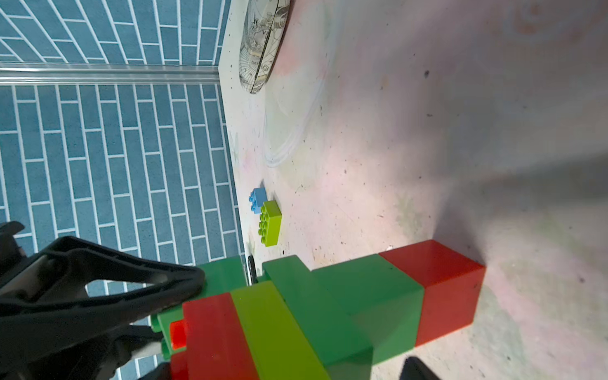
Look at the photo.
green block (x, y) - (312,340)
deeper of point (526,153) and point (426,209) - point (426,209)
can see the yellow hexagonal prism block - no
